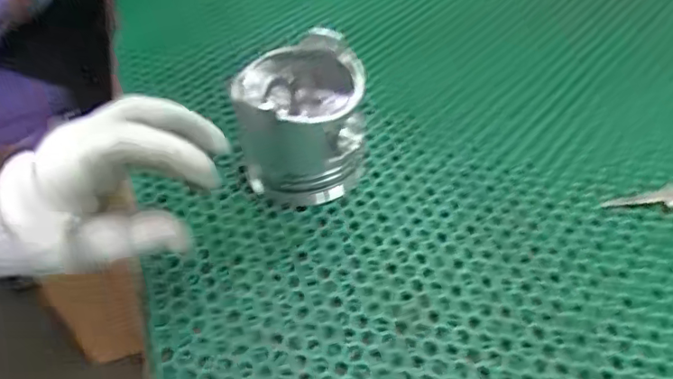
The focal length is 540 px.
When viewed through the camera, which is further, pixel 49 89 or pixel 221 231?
pixel 49 89

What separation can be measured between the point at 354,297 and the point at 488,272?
88 millimetres

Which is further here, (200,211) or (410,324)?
(200,211)

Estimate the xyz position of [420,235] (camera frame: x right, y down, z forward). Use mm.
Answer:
(58, 31, 368)

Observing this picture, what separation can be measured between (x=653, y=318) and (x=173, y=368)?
0.930ft

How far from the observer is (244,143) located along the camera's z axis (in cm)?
34.8

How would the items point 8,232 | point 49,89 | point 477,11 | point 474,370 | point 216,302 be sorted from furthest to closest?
point 477,11 > point 49,89 > point 216,302 > point 474,370 > point 8,232

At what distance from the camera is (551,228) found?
0.37 meters

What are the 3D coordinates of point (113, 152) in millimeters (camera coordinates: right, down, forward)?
(-110, -18, 265)

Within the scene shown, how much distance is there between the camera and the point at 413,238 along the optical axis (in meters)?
0.37

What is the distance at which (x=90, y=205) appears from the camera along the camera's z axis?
26.9 centimetres

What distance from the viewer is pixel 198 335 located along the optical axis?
12.72 inches

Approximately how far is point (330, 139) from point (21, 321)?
29.35 inches

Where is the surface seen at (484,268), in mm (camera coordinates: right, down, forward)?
(95, 51, 348)

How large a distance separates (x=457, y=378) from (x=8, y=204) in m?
0.25

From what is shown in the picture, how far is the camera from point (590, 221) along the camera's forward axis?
0.37 meters

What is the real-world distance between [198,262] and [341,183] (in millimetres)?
113

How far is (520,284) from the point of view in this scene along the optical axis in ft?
1.11

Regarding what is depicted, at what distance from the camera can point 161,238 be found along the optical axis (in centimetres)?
27.9

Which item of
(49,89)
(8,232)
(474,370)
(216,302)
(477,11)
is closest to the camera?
(8,232)

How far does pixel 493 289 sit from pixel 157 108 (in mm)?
225

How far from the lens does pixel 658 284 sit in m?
0.34

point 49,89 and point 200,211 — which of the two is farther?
point 49,89
